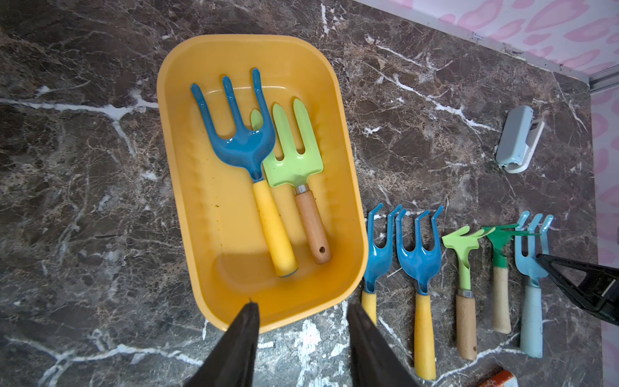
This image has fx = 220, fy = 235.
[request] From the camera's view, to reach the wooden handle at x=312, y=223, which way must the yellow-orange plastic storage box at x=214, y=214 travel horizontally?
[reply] right
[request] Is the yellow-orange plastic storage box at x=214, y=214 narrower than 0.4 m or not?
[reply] Yep.
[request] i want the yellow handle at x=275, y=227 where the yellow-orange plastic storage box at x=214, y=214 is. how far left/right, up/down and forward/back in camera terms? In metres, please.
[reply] left by 0.066 / up by 0.013 / back by 0.000
